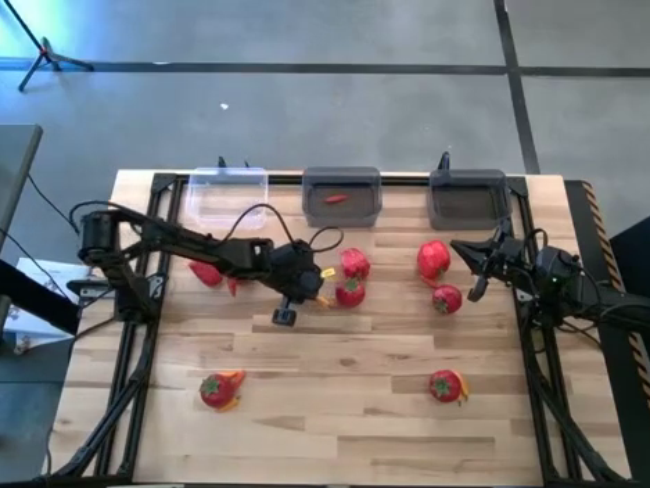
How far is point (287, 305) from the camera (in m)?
0.97
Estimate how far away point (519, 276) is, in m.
0.86
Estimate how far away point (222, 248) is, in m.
0.81
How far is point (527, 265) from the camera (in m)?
0.87
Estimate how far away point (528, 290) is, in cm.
87.4
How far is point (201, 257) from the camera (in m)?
0.78
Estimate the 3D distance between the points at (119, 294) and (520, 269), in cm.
79.5
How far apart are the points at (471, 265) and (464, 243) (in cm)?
4.9
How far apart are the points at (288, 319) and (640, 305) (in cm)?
69.3
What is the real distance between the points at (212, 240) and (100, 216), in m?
0.18
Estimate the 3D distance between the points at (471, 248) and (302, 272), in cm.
35.5
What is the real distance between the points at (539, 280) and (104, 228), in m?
0.77
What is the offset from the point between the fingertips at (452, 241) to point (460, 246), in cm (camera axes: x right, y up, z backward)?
1.3, -0.9, 1.3
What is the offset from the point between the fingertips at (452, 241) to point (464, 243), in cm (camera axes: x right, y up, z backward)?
2.3, -0.3, 1.2
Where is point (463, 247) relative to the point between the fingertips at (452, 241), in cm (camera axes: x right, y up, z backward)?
1.8, -1.2, 1.6
